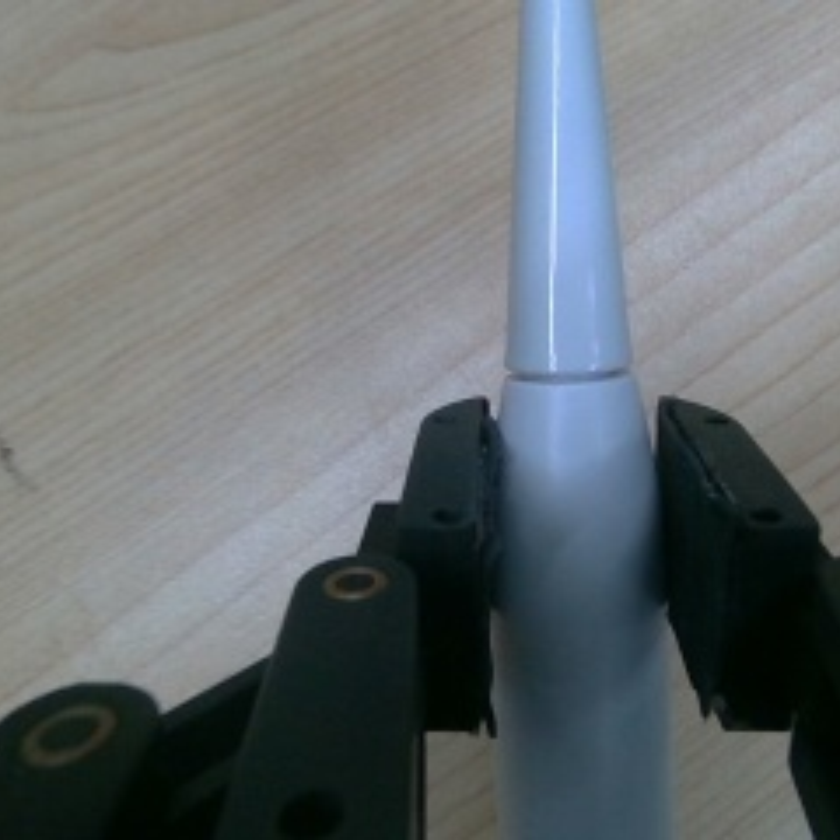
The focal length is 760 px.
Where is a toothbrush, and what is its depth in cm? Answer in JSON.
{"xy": [575, 628], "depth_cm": 8.9}
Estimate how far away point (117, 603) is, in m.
0.152
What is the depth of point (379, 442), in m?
0.153
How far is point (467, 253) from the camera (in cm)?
15.6
